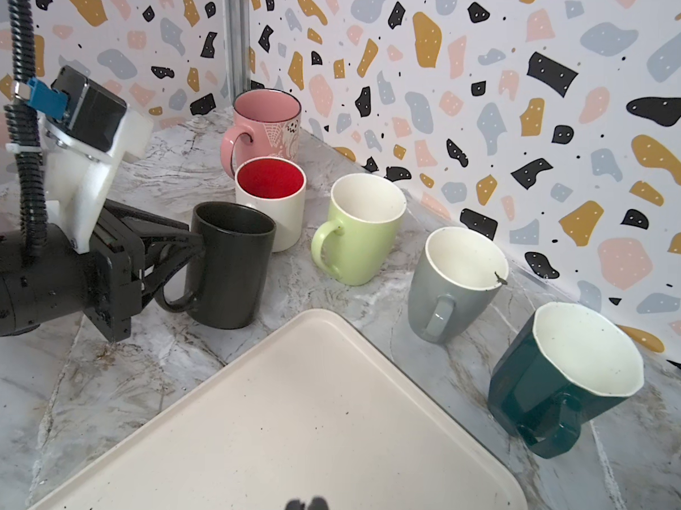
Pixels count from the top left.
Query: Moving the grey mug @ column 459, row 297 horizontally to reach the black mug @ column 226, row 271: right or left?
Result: Left
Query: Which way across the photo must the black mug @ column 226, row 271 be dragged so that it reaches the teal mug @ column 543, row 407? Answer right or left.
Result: Right
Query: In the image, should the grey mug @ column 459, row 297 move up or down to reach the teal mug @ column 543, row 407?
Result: Down
